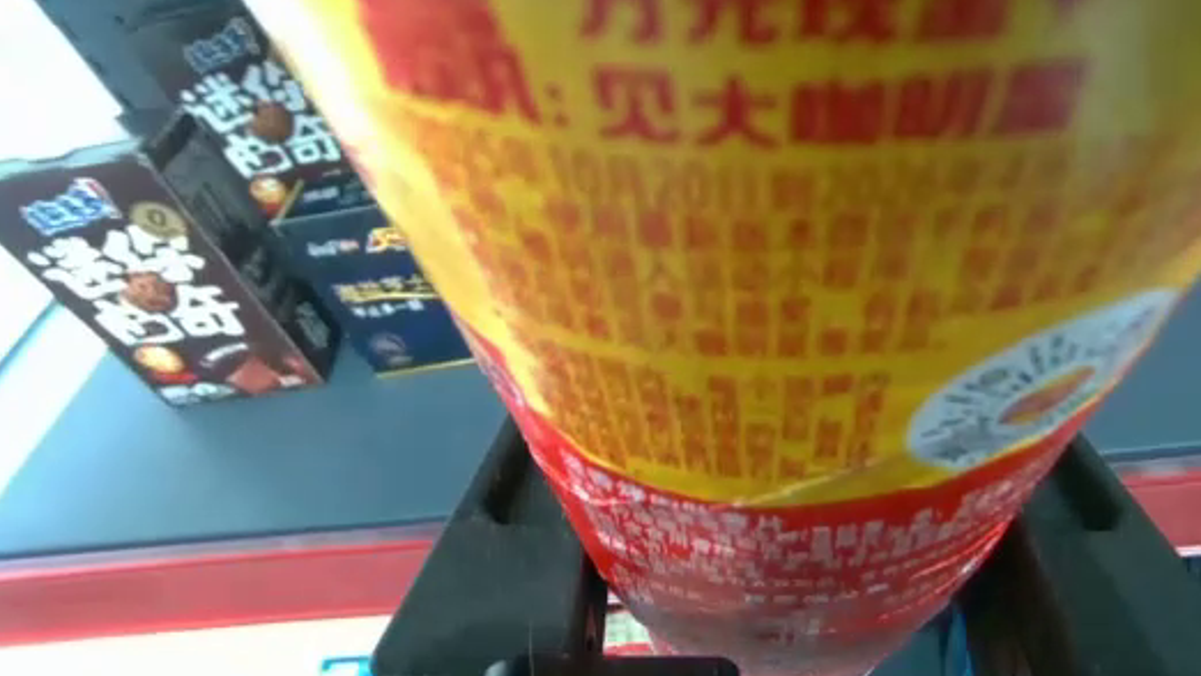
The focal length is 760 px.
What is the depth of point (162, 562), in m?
0.342
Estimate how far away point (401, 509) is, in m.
0.346
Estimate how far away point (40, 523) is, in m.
0.363
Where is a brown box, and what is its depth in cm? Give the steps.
Pixel: (127, 221)
Edge pixels: (67, 155), (310, 383)
Apparent span = √((310 − 67)² + (383 − 155)²) = 333 px
Actual span ≈ 14.8 cm
Distance from the camera = focal length × actual span ÷ apparent span = 760 × 14.8 ÷ 333 = 33.8 cm
